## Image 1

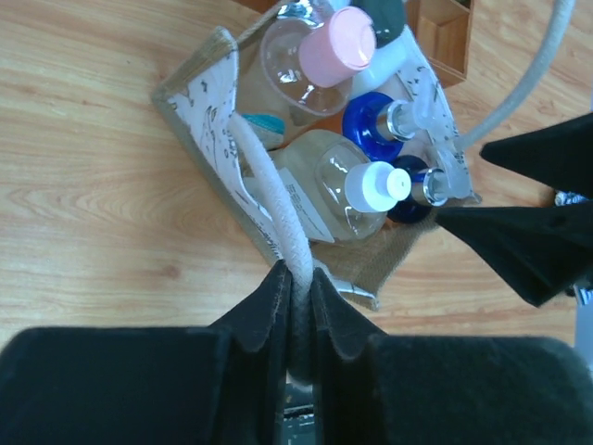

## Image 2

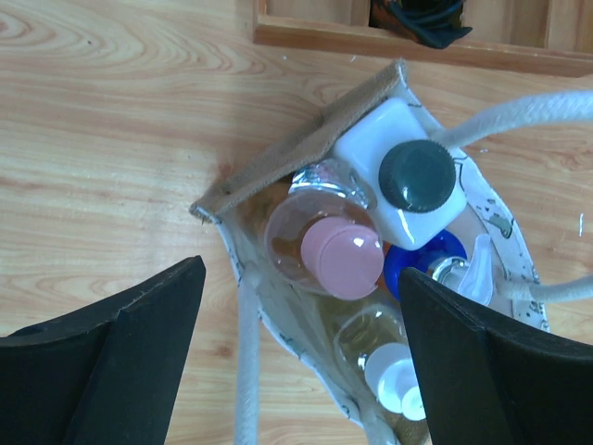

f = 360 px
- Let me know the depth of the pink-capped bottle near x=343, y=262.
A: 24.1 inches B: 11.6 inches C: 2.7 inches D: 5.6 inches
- D
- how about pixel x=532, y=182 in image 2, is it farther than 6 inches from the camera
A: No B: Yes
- B
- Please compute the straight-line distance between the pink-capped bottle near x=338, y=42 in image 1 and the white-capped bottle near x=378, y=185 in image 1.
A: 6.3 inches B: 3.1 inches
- B
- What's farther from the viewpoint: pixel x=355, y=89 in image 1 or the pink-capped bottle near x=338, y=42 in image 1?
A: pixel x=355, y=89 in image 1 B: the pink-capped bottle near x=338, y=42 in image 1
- A
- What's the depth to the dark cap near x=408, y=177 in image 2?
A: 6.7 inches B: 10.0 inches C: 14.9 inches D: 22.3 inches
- A
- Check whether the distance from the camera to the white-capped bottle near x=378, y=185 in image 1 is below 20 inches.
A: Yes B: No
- A
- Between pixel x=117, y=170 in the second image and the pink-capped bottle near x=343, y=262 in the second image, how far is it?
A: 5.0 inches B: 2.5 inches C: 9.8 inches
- C
